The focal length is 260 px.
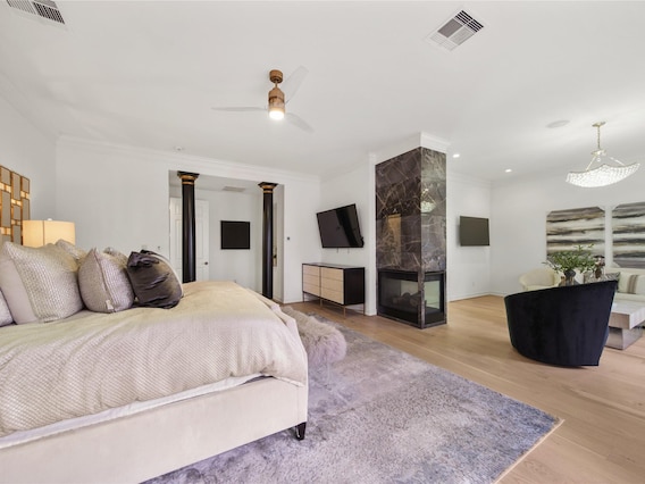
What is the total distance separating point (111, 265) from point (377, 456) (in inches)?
73.0

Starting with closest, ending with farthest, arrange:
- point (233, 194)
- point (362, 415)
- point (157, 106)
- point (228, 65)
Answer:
1. point (362, 415)
2. point (228, 65)
3. point (157, 106)
4. point (233, 194)

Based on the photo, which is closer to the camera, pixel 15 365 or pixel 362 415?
pixel 15 365

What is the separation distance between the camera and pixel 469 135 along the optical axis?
3.55 meters

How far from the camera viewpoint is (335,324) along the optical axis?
379cm

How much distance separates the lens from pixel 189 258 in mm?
4209

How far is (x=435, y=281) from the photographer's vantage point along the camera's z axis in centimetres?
378

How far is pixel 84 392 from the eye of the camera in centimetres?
101

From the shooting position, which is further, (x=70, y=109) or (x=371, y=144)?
(x=371, y=144)

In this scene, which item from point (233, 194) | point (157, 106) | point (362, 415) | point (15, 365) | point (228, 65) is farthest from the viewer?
point (233, 194)

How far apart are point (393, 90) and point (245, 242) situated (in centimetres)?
458

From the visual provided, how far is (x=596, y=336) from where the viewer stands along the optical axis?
7.78ft

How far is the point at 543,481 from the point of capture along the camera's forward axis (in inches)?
50.1

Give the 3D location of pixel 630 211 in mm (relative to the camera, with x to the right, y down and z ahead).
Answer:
(4893, -479, 4247)

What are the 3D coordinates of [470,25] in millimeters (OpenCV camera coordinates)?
(980, -1435, 1751)

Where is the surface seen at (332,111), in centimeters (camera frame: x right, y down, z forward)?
(10, -142, 286)

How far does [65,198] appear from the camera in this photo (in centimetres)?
342

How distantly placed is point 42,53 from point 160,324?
239 cm

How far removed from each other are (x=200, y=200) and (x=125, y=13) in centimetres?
417

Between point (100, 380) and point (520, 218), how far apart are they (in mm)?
6910

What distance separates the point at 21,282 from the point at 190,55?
182cm

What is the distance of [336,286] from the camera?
4.36 meters

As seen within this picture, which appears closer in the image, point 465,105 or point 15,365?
point 15,365
